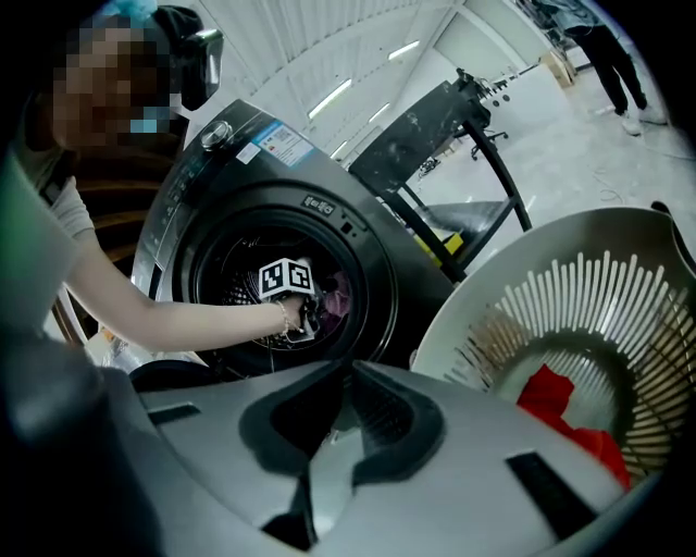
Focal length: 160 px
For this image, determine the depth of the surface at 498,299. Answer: 0.193 meters from the camera.
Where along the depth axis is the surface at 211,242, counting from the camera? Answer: Around 0.255 meters.
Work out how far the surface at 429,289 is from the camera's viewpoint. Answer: Roughly 0.361 meters from the viewpoint.
